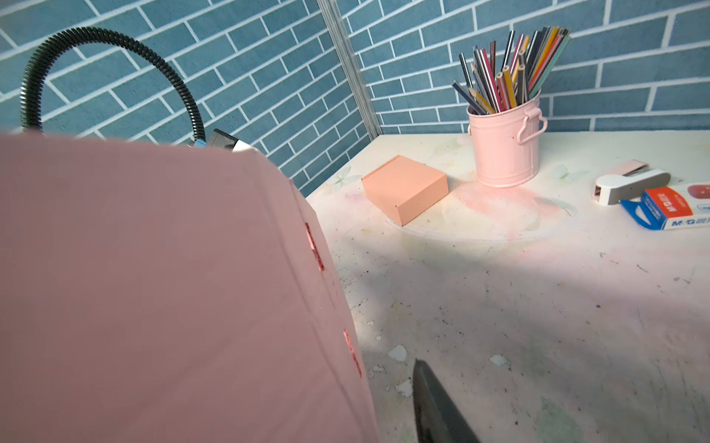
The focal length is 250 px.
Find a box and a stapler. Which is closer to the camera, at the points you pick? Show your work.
Box: pixel (405, 186), depth ~ 44.7 cm
Stapler: pixel (625, 183), depth ~ 29.1 cm
Compare the depths: 29.1 < 44.7
Closer: stapler
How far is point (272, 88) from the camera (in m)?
0.65
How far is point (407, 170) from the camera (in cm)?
48.7
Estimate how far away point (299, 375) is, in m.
0.07
